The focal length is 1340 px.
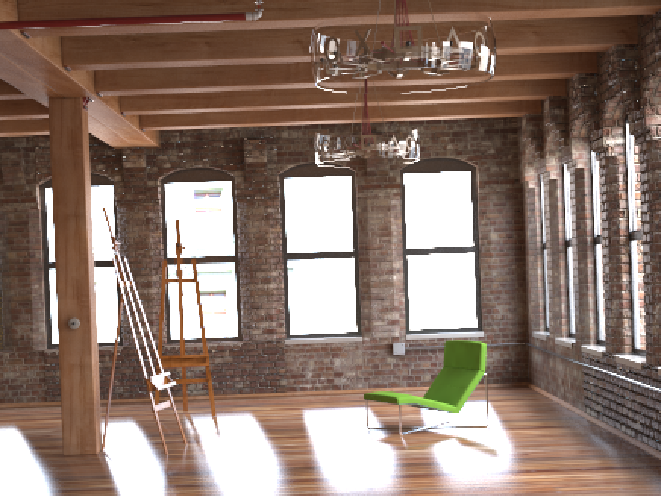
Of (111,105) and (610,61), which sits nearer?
(610,61)

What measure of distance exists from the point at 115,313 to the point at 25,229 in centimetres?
150

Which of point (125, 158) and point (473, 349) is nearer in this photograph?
point (473, 349)

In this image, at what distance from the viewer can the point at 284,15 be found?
28.5 feet

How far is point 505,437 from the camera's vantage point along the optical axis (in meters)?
11.6

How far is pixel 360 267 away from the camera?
16.5m

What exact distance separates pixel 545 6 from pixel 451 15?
3.34 metres

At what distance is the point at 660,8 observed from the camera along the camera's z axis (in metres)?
8.80

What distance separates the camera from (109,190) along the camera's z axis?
54.5 ft

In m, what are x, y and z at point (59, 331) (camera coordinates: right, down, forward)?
(-2.33, 0.72, 11.57)

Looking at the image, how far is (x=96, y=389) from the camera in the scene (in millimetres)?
11673

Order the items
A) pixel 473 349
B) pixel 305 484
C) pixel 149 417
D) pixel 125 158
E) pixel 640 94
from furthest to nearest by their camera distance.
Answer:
pixel 125 158 → pixel 149 417 → pixel 473 349 → pixel 640 94 → pixel 305 484

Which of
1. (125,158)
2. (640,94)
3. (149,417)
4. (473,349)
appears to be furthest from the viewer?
(125,158)

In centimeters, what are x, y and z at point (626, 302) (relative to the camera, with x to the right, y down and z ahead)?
(254, 47, 1149)

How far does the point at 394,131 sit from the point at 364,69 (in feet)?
14.3

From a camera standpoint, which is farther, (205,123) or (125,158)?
(125,158)

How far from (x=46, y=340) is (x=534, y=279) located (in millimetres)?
5997

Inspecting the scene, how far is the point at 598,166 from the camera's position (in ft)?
42.2

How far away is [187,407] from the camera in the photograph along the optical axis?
48.8 feet

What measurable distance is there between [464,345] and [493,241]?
407 centimetres

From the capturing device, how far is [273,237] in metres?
16.5

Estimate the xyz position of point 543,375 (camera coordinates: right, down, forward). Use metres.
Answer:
(2.44, 1.46, 15.33)

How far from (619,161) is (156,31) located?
4.52 metres
